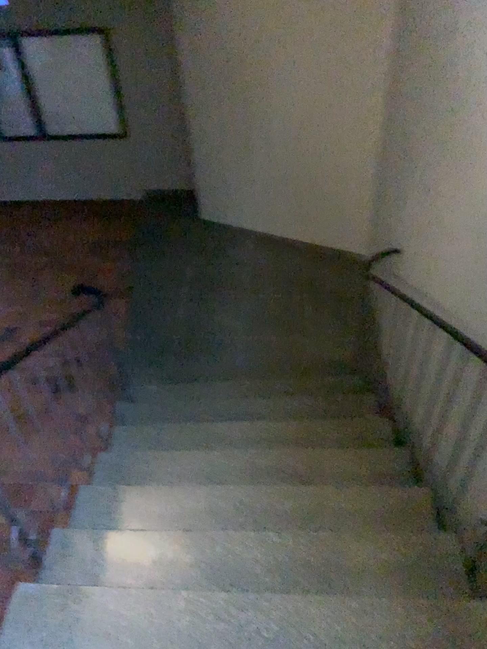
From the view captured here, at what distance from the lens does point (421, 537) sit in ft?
7.22

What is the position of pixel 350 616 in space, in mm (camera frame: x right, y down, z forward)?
(351, 974, 1760)

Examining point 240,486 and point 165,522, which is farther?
point 240,486

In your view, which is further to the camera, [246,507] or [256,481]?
[256,481]

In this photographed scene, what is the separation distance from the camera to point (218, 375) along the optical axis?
416 cm

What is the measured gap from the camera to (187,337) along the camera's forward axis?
4.69m

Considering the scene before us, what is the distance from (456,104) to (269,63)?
7.45 feet

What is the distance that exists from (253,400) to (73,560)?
5.81 ft

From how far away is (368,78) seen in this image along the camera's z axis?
4277mm

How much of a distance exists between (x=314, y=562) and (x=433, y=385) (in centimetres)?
140

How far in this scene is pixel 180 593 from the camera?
6.17ft

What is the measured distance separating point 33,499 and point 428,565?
2788mm

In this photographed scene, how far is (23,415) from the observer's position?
435cm

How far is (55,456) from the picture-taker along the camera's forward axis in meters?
4.02

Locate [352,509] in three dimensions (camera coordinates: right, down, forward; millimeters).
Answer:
(484, 844, 2373)

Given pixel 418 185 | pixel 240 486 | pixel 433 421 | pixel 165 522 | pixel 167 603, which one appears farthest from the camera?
pixel 418 185

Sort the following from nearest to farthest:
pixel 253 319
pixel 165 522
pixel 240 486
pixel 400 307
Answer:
pixel 165 522 → pixel 240 486 → pixel 400 307 → pixel 253 319

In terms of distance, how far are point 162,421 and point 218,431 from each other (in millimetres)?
401

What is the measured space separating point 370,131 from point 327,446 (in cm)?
282

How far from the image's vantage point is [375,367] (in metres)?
4.35

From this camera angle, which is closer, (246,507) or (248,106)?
(246,507)

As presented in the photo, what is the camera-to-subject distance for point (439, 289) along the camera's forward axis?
3.05 metres

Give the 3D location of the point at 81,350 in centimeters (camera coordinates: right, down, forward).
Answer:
(-148, 30, 496)
